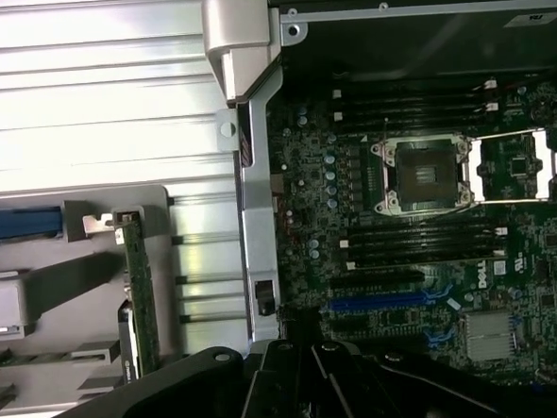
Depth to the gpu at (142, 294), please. 0.311 meters
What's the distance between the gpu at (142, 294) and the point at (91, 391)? 0.120 meters
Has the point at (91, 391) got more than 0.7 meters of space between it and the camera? No
